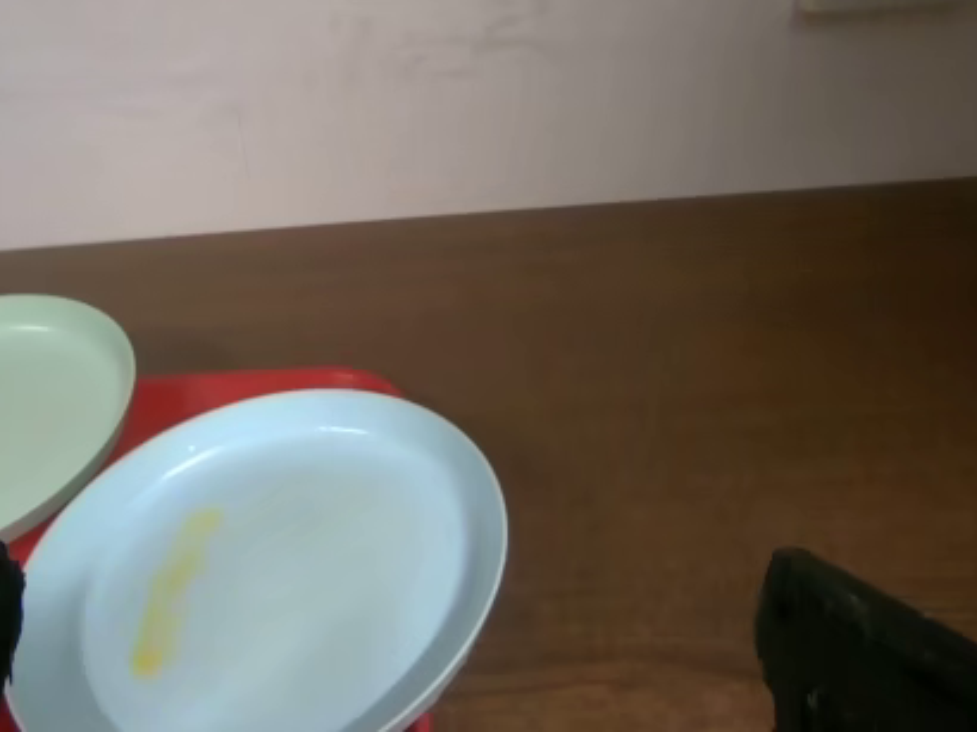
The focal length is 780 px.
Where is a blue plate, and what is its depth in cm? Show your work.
Position in the image: (253, 575)
Edges: (29, 560), (503, 560)
Size in pixels = 503 - 29 = 474 px
Physical size: about 18.5 cm
Distance from the camera = focal length * physical size / size in pixels = 780 * 18.5 / 474 = 30.4 cm
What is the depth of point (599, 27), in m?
0.576
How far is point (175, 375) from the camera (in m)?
0.424
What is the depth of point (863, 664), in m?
0.074
